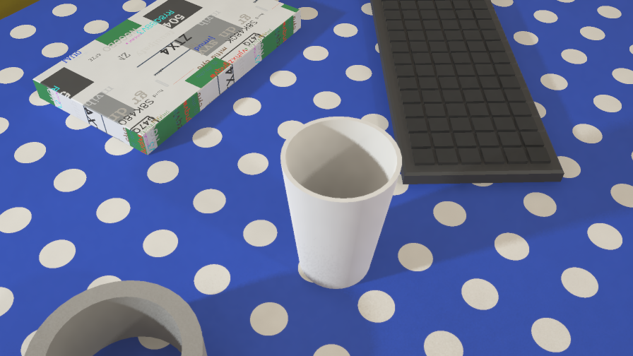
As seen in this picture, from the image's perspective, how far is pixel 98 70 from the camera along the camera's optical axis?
0.570 meters

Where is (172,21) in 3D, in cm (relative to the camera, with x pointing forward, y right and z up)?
(62.7, -14.4, 15.7)

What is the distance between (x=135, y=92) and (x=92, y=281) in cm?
18.3

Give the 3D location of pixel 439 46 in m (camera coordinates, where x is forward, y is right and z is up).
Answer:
(0.614, 0.121, 0.129)

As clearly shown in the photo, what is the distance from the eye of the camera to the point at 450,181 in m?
0.507

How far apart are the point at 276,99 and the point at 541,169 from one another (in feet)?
0.790

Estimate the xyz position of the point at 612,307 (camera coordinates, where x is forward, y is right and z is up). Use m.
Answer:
(0.434, 0.205, -0.090)

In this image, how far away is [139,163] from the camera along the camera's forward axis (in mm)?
522

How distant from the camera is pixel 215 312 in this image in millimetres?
426

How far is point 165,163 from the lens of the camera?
0.523 m

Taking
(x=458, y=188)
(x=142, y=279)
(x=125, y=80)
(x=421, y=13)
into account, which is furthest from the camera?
(x=421, y=13)

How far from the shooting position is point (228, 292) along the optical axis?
0.437m

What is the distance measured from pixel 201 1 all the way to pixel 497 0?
12.94 inches

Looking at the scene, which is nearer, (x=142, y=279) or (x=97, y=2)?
(x=142, y=279)

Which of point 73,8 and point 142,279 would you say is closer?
point 142,279

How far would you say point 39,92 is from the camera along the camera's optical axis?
571 mm

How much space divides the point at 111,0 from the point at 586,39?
51.4cm

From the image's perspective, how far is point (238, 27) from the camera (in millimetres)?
622

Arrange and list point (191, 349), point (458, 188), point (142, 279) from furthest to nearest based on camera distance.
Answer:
point (458, 188), point (142, 279), point (191, 349)

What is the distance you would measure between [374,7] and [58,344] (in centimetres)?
46.4

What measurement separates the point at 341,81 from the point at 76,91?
0.791 feet

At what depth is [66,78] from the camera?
562mm

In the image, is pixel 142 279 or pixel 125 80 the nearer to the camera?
pixel 142 279
